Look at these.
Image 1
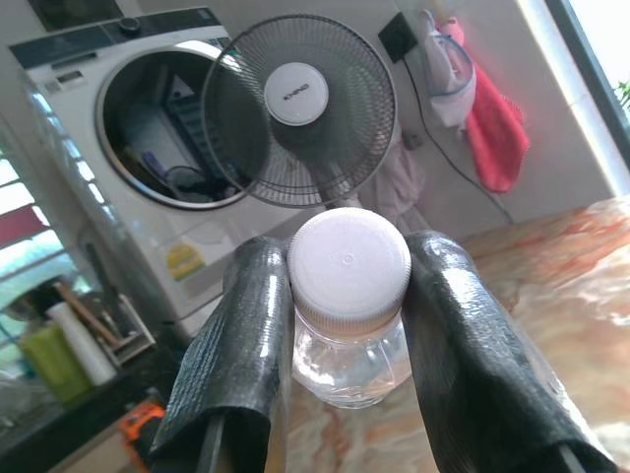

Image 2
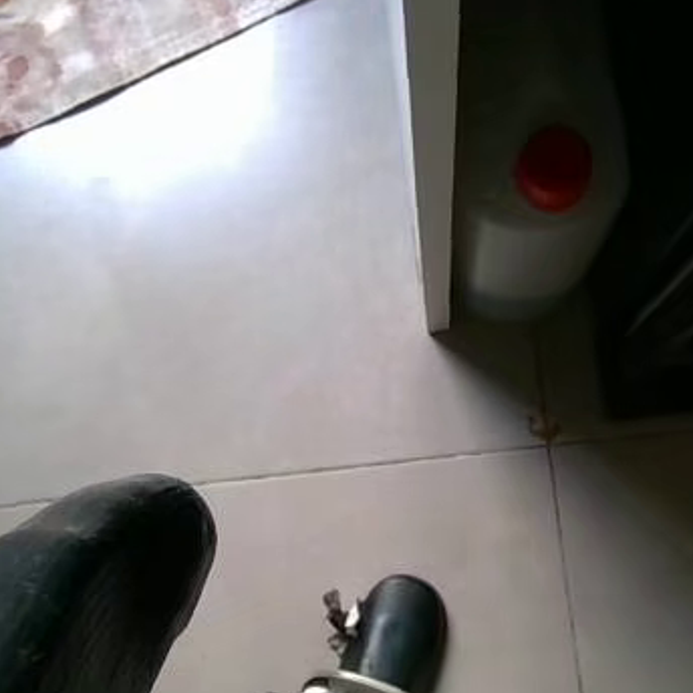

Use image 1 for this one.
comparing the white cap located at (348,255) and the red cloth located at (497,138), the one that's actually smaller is the white cap.
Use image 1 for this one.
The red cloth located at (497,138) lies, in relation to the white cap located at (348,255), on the right side of it in the image.
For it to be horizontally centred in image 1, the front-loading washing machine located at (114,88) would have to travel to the right.
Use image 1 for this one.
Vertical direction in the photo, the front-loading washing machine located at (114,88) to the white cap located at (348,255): down.
